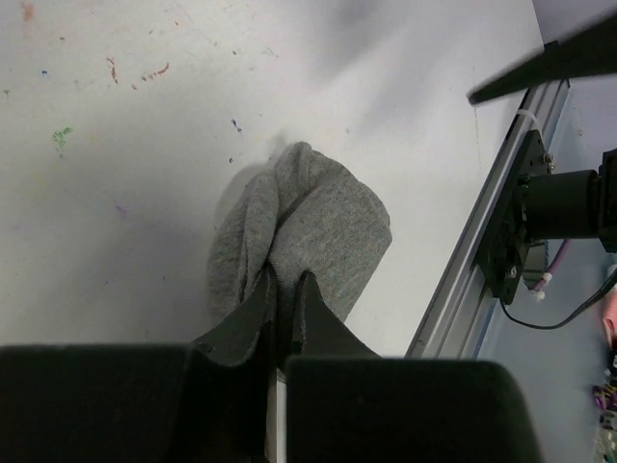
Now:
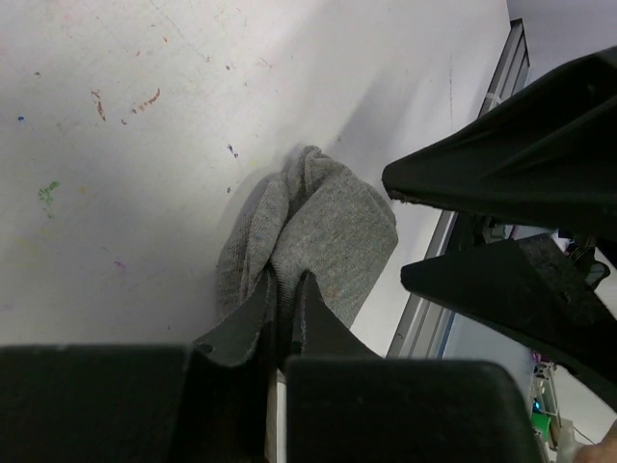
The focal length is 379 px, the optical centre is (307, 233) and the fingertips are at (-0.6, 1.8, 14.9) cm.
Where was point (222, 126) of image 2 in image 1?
[227, 102]
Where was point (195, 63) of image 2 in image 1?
[203, 45]
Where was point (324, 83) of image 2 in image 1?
[332, 77]
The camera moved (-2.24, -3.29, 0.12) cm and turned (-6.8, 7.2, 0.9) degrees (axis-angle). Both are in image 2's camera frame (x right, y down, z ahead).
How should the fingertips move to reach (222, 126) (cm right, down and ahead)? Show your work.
Same point in image 1: (227, 102)
Lens distortion: small
Without the rotation = (227, 102) rotated by (6.8, -7.2, -0.9) degrees = (167, 45)
Parallax in y = 45 - 126 = -81 px
Pixels from centre = 45 - 233 = -188 px
Depth = (focal length * move down - pixels from centre * move ahead) / parallax = (379 * (-3.29) - (-188) * 0.12) / (-81) = (-1246.91 - (-22.56)) / (-81) = -1224.35 / (-81) = 15.1 cm
Right of the camera = (x - centre x) * depth / focal length = (222 - 307) * 15.1 / 379 = -3.4 cm
Down from the camera = (y - centre y) * depth / focal length = (126 - 233) * 15.1 / 379 = -4.3 cm
From the fingertips = (right, down, depth) - fingertips = (-3.4, -4.3, 15.1) - (-0.6, 1.8, 14.9) = (-2.8, -6.1, 0.2) cm
Between the fingers? no
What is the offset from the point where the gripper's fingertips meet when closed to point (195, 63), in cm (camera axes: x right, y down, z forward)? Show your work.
Same point in image 1: (203, 45)
Lens distortion: small
Without the rotation = (203, 45) rotated by (6.8, -7.2, -0.9) degrees = (136, -23)
Parallax in y = -23 - 63 = -86 px
Pixels from centre = -23 - 233 = -256 px
Depth = (focal length * move down - pixels from centre * move ahead) / parallax = (379 * (-3.29) - (-256) * 0.12) / (-86) = (-1246.91 - (-30.72)) / (-86) = -1216.19 / (-86) = 14.1 cm
Right of the camera = (x - centre x) * depth / focal length = (195 - 307) * 14.1 / 379 = -4.2 cm
Down from the camera = (y - centre y) * depth / focal length = (63 - 233) * 14.1 / 379 = -6.3 cm
From the fingertips = (right, down, depth) - fingertips = (-4.2, -6.3, 14.1) - (-0.6, 1.8, 14.9) = (-3.6, -8.1, -0.8) cm
Between the fingers? no
